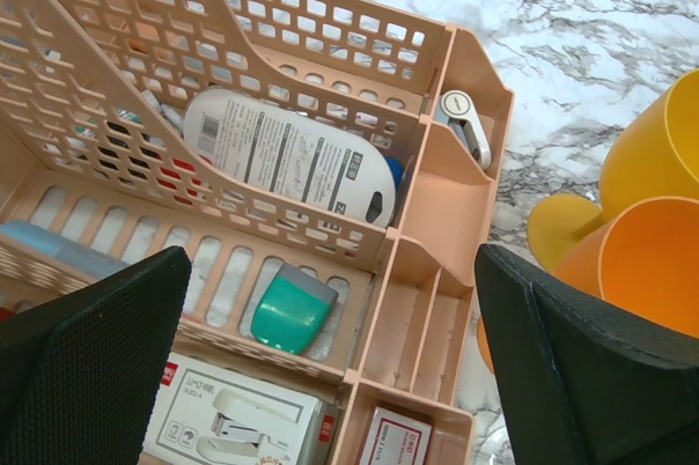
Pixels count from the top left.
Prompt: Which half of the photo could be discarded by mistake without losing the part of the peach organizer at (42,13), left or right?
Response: right

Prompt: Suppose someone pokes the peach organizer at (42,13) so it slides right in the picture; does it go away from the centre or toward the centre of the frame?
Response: toward the centre

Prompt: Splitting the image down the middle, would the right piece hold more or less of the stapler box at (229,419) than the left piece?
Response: less

